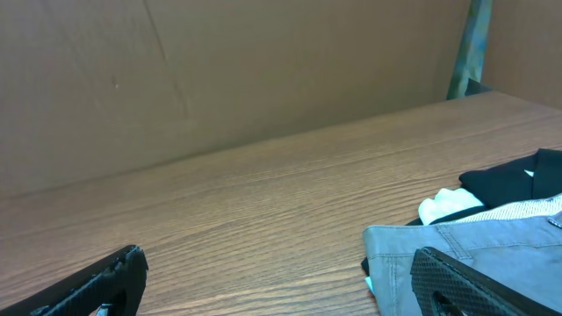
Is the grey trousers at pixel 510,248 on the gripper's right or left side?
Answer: Right.
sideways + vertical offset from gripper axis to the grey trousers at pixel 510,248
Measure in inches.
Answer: 8 inches to the right and 4 inches down.
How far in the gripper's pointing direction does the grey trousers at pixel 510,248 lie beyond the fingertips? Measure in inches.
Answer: ~5 inches.
